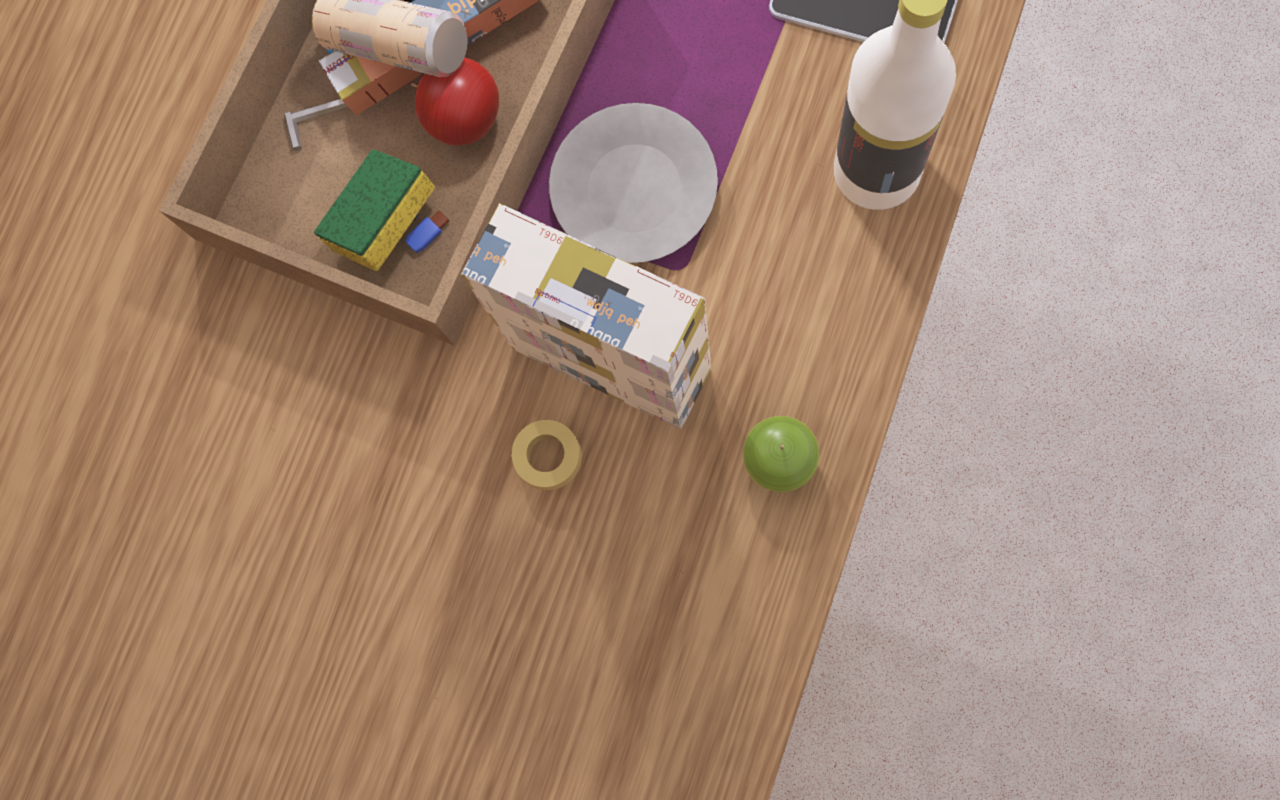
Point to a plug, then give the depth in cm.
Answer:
(426, 232), 116.1 cm

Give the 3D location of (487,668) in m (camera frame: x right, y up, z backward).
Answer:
(-0.126, -0.221, -1.092)

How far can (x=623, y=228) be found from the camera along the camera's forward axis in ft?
3.80

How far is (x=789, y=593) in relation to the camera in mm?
1087

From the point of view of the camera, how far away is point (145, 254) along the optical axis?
1190 millimetres

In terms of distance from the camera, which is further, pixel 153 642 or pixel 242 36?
pixel 242 36

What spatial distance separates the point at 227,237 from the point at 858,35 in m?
0.57

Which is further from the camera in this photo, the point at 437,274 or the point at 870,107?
the point at 437,274

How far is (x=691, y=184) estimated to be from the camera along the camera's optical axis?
1.16 metres

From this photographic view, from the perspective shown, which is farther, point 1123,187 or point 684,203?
point 1123,187

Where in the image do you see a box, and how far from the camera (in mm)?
(592,315), 920 mm

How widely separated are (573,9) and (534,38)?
0.280 feet

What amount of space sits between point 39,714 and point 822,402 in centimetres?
70.7

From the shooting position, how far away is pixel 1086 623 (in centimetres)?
178.6

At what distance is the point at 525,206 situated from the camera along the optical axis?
46.15 inches

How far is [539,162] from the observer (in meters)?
1.18

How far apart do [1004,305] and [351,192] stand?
1.06 meters

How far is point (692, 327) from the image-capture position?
36.42 inches

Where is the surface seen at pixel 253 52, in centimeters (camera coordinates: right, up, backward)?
(-33.2, 29.9, -114.0)
